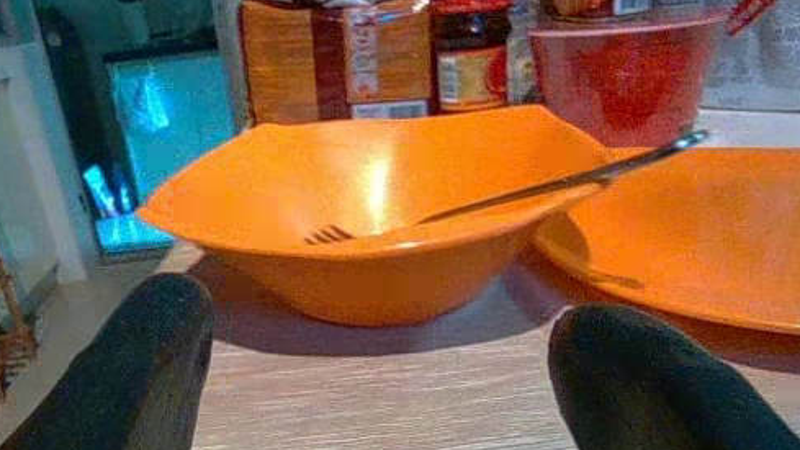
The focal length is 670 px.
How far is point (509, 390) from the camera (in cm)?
22.3
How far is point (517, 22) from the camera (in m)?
0.546
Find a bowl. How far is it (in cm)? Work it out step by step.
Pixel: (622, 79)
Opposite edges: (628, 22), (628, 146)
Size in pixels = 146 - 22 = 124 px
Real size ≈ 8.4 cm
Distance = focal length · real size / size in pixels = 670 · 8.4 / 124 = 45.4 cm
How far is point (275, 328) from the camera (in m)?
0.282
